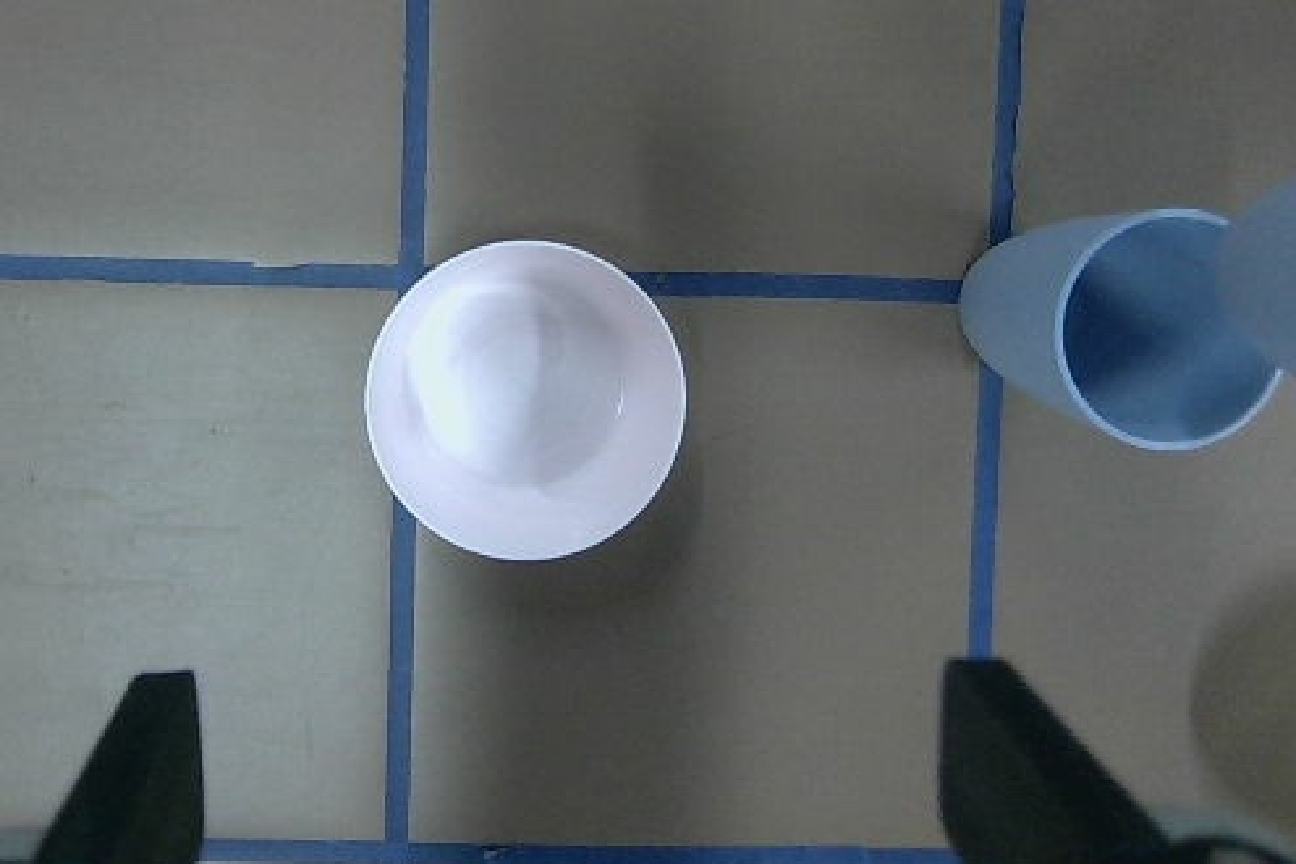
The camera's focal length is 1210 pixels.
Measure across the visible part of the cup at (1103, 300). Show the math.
Actual span ≈ 8.1 cm
Opposite edges: (1075, 220), (1157, 450)
Apparent span = √((1157 - 1075)² + (450 - 220)²) = 244 px
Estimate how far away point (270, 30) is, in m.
0.49
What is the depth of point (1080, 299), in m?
0.49
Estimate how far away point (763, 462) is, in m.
0.50
